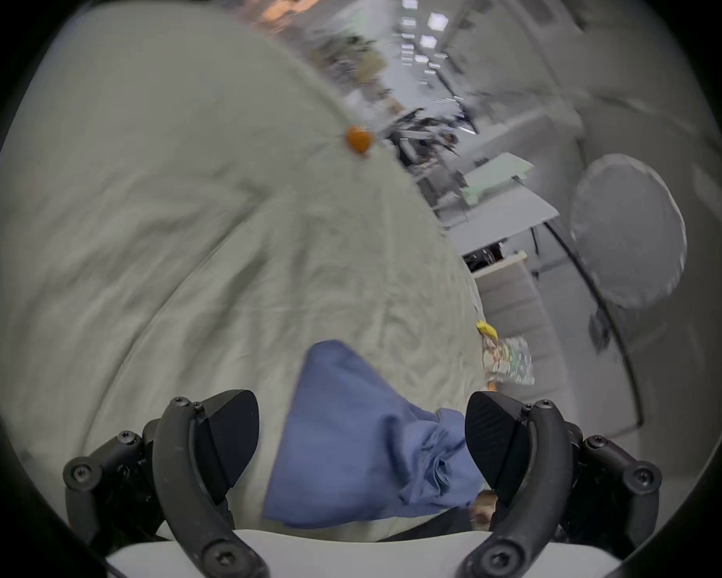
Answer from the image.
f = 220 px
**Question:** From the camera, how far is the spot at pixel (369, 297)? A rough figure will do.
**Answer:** 0.27 m

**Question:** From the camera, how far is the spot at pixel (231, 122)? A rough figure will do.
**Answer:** 0.19 m

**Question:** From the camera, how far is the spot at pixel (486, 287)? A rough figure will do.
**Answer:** 1.18 m

